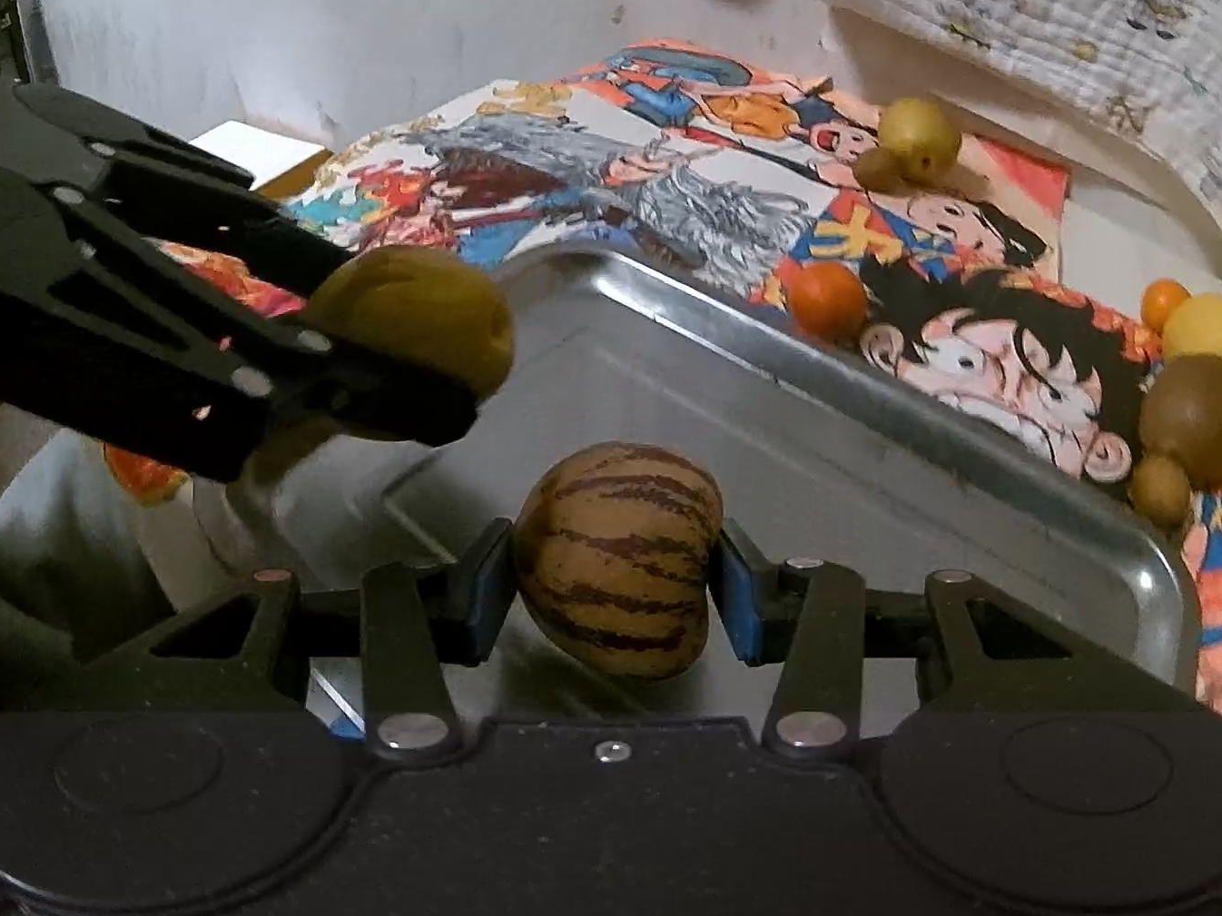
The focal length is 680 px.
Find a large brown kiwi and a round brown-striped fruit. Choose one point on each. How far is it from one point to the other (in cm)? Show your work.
Large brown kiwi: pixel (1197, 411), depth ≈ 20.2 cm
Round brown-striped fruit: pixel (617, 530), depth ≈ 11.9 cm
Gap in the image plane ≈ 24.0 cm
Depth gap = 20.2 - 11.9 = 8.3 cm
Distance = √(gap in the image plane² + depth gap²) = √(24.0² + 8.3²) = 25.4 cm
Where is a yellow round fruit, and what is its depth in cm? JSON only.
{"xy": [915, 129], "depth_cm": 37.5}
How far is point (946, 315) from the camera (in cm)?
29.8
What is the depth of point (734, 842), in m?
0.042
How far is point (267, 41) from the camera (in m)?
0.924
